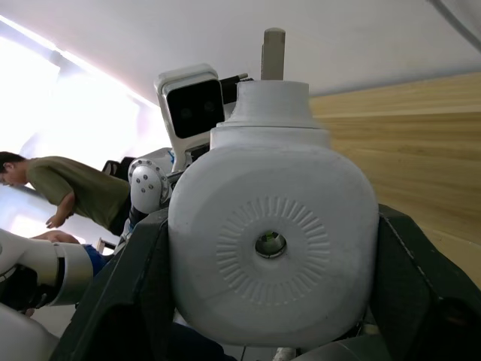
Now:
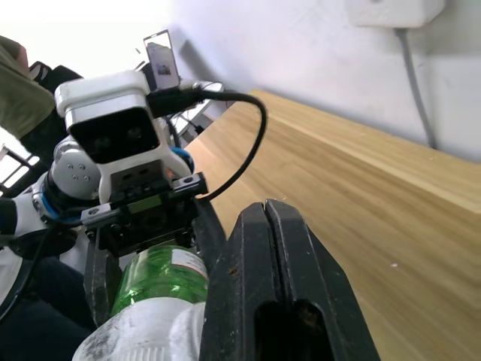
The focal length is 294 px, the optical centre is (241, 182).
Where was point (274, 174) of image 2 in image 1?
hidden
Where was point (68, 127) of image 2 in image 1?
moved
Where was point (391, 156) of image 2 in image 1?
[454, 96]
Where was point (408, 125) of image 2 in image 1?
[459, 59]
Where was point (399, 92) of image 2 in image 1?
[434, 31]
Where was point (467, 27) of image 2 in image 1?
out of view
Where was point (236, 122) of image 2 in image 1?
hidden
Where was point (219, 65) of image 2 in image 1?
hidden
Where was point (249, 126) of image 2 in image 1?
hidden
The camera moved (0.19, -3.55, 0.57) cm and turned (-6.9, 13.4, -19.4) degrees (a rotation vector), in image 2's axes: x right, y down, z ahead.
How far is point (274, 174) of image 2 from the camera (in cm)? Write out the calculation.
In image 1: hidden, so can't triangulate
Depth by eye ≈ 48.1 cm
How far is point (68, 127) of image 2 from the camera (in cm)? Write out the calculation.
In image 1: it moved, so can't triangulate
Depth by eye ≈ 14.1 cm
